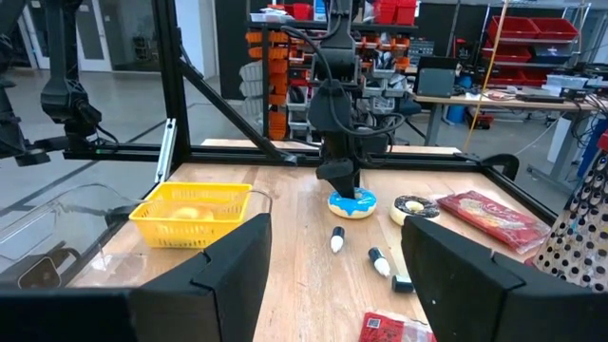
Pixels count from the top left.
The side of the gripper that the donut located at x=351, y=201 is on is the right.
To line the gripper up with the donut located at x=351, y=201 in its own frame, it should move 3 inches right and 7 inches down.
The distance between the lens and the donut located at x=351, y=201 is 21 inches.
